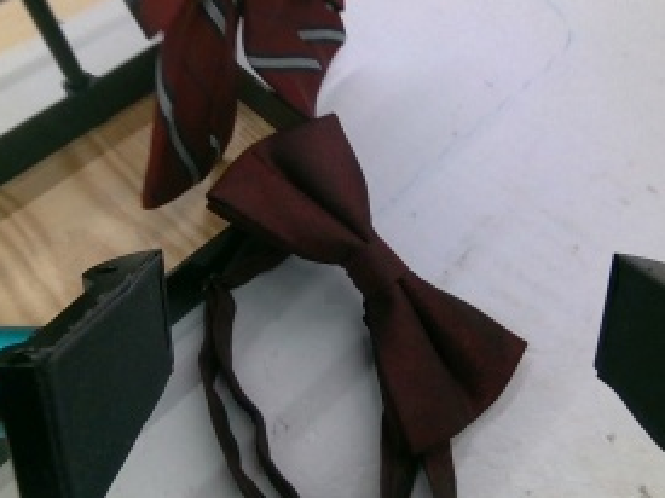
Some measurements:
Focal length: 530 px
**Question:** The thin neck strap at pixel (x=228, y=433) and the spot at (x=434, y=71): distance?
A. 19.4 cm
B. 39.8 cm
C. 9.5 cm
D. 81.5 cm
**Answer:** A

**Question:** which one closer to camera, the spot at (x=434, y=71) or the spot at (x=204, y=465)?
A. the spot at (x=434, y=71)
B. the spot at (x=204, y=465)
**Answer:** B

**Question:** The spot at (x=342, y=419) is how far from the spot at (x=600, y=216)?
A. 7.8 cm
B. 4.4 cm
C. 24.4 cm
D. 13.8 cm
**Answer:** D

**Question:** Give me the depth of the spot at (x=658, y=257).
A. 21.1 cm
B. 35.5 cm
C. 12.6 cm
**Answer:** A

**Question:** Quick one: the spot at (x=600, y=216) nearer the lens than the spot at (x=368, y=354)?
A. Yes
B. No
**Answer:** B

